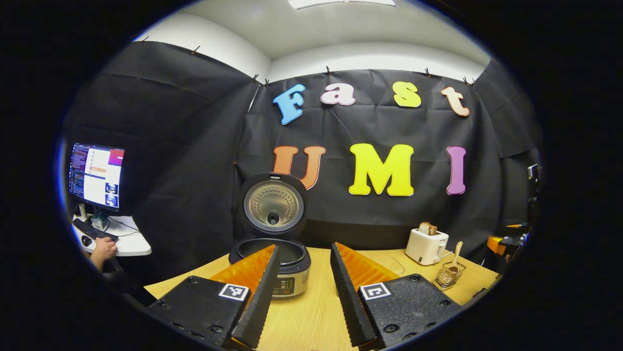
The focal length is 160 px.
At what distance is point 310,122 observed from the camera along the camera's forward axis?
944 mm

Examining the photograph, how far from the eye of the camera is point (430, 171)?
2.059ft

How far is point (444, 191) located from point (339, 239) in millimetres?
620

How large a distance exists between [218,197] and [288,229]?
2.091ft

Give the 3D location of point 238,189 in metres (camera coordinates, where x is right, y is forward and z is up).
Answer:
(-0.474, 0.951, -0.099)

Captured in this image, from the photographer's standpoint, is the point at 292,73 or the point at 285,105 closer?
the point at 285,105

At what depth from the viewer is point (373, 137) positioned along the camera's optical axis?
76.8 centimetres

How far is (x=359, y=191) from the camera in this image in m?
0.765

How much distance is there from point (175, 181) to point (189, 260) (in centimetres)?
57.4

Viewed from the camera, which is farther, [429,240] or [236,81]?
[236,81]

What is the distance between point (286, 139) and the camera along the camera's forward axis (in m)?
0.968

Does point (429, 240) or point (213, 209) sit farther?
point (213, 209)

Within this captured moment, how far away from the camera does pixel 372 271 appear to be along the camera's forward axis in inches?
3.54

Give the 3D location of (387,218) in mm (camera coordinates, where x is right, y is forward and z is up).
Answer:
(378, 697, -241)

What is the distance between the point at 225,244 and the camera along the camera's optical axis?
2.844 feet

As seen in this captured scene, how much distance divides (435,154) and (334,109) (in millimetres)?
640

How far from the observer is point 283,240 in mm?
485

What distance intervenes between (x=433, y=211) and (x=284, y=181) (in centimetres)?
73.0

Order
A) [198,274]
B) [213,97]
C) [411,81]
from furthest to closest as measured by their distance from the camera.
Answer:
[213,97] > [411,81] > [198,274]

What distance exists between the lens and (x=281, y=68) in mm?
1257

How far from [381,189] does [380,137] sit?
0.983ft

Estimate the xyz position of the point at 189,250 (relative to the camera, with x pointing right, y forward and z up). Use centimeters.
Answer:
(-75.2, 66.6, -52.2)

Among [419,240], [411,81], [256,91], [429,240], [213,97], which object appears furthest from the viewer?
[256,91]
